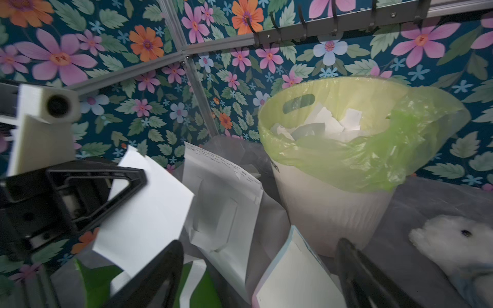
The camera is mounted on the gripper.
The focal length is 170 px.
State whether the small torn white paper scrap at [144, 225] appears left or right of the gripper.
Left.
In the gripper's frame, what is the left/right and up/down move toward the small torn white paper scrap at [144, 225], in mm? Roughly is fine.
Left by 110 millimeters, down by 50 millimeters.
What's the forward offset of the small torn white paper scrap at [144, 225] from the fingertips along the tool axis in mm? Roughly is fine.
57 millimeters.
